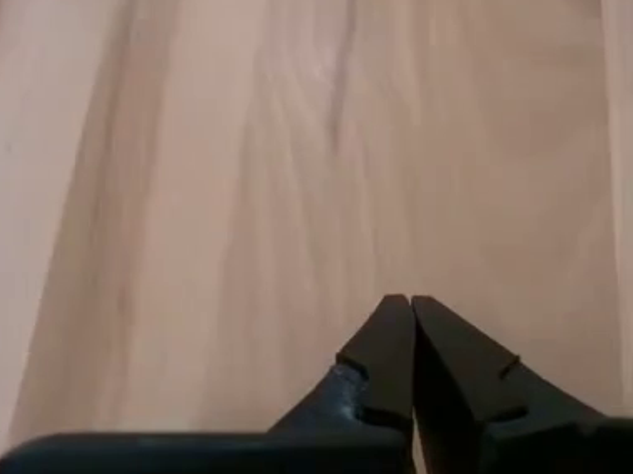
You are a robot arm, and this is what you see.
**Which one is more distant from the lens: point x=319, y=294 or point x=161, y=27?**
point x=161, y=27

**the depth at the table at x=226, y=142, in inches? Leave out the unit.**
5.3

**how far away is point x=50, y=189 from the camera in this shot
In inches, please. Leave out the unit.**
5.5

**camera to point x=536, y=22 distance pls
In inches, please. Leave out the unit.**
5.4

